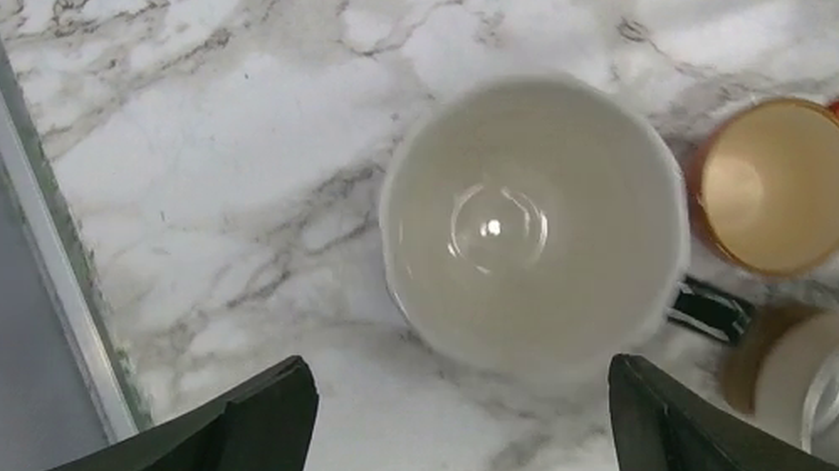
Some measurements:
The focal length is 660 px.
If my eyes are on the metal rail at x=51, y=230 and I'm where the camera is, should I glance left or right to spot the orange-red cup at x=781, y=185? Right
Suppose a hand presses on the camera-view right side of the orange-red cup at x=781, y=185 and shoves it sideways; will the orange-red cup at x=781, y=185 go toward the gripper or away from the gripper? Toward the gripper
